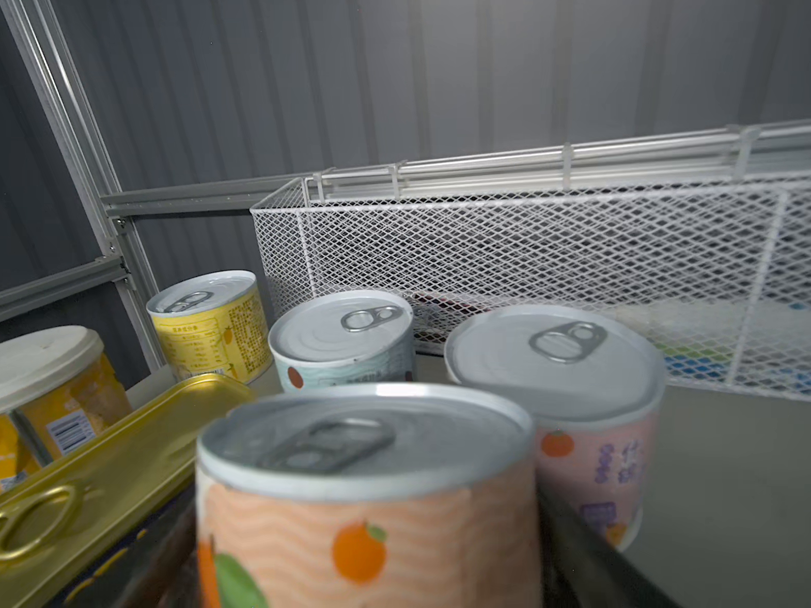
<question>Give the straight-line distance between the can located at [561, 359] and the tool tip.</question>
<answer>8.2 centimetres</answer>
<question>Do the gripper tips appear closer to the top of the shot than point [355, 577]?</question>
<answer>yes</answer>
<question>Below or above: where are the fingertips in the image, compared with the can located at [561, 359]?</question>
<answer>below</answer>
